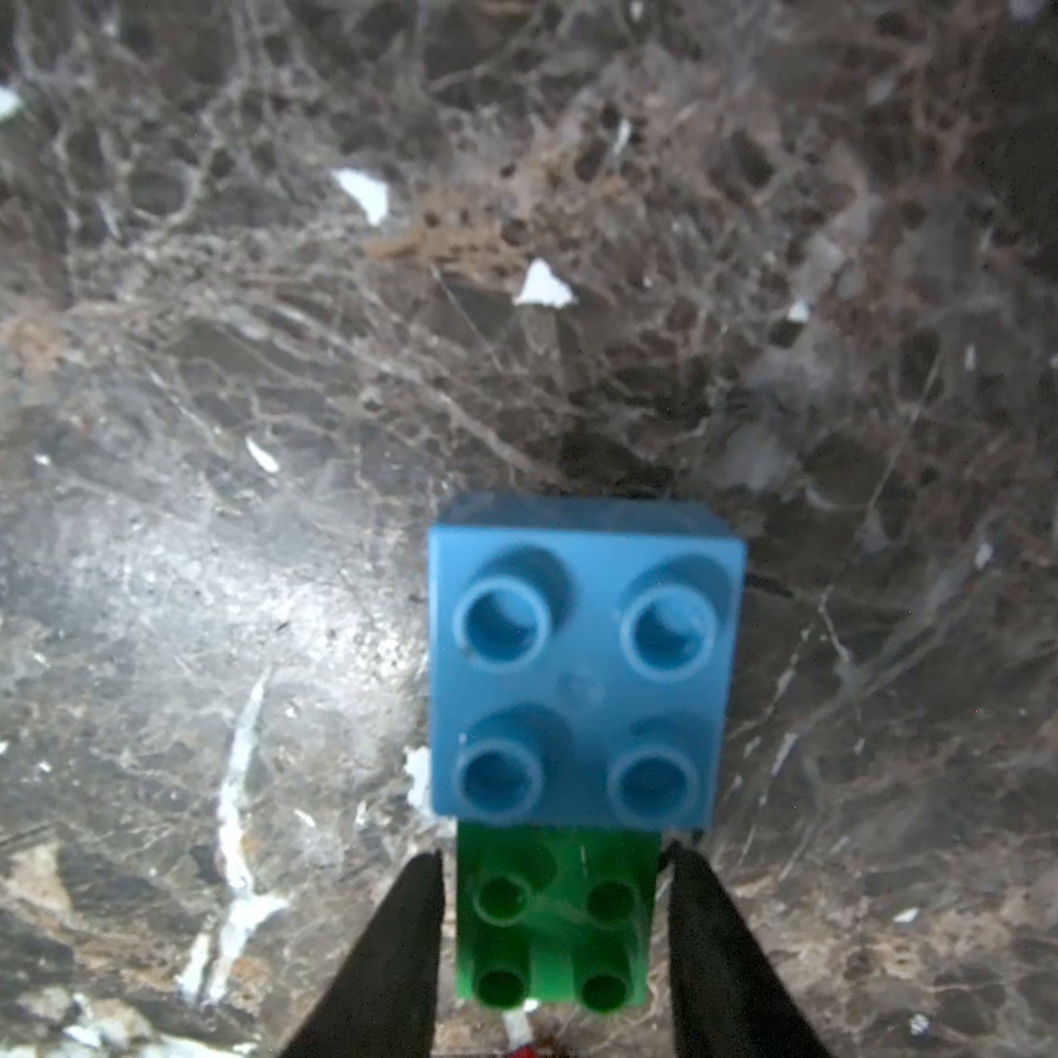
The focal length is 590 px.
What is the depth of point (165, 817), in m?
0.11
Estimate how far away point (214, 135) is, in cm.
8.4
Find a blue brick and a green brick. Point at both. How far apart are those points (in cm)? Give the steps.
Blue brick: pixel (584, 597), depth: about 6.1 cm
Green brick: pixel (589, 953), depth: about 8.7 cm
Gap in the image plane: about 5.1 cm
Depth gap = 8.7 - 6.1 = 2.6 cm
Straight-line distance = sqrt(gap in the image plane^2 + depth gap^2) = sqrt(5.1^2 + 2.6^2) = 5.7 cm
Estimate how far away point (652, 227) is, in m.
0.09
